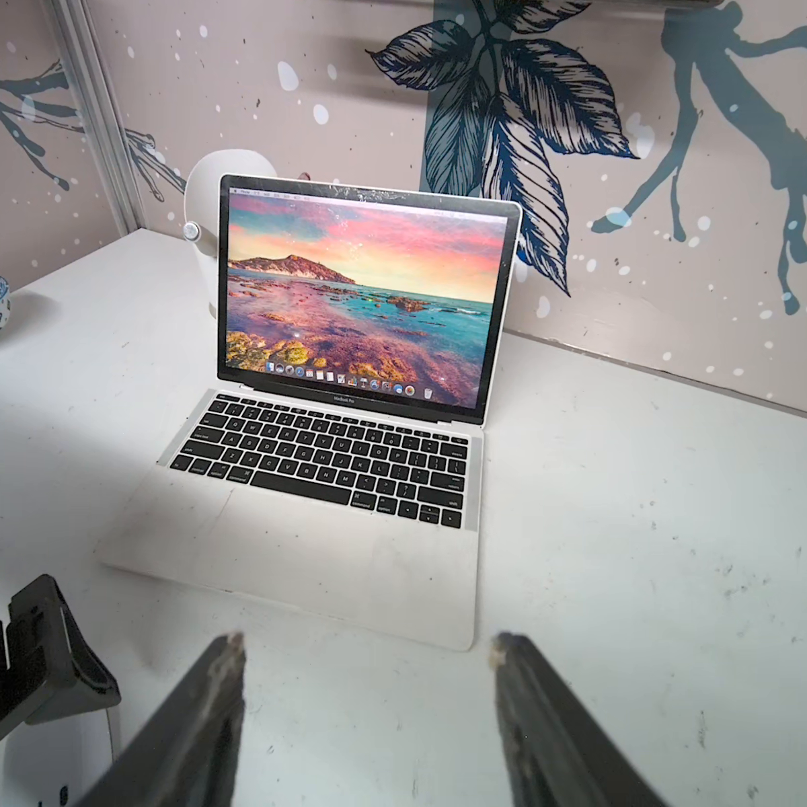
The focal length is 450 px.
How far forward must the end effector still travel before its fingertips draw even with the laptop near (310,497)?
27.1 centimetres.
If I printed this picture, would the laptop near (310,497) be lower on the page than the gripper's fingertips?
No.
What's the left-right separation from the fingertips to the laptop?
5.8 centimetres left.
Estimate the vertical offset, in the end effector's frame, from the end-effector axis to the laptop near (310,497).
17.2 centimetres down.
